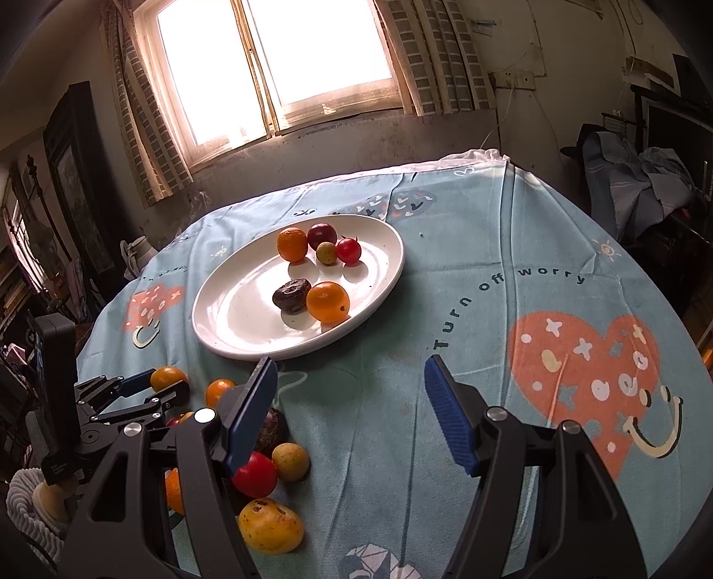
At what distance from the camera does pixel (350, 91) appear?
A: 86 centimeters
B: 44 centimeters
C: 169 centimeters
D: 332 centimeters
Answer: A
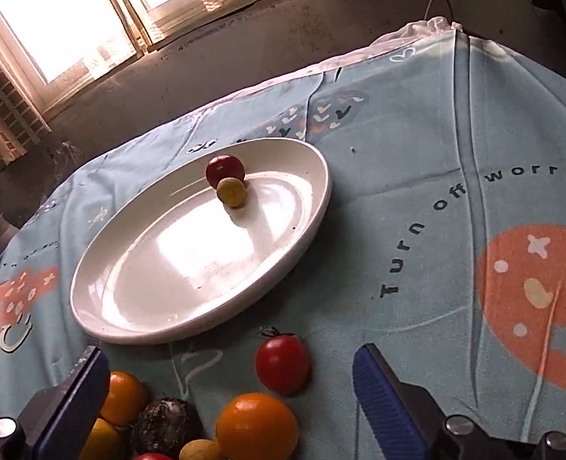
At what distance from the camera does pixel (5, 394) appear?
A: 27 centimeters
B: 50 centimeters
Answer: A
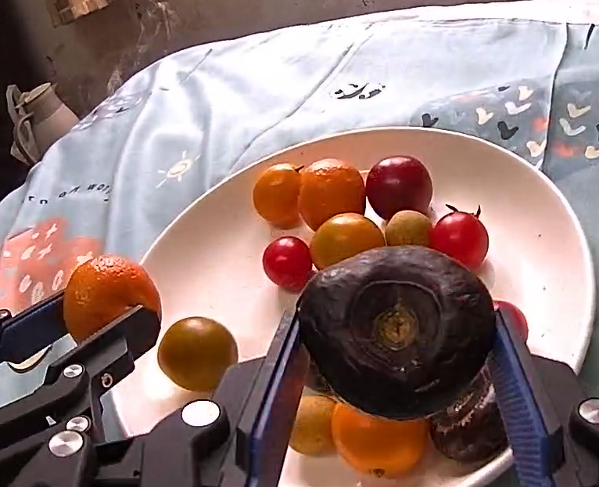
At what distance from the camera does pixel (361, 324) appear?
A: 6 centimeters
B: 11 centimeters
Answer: B
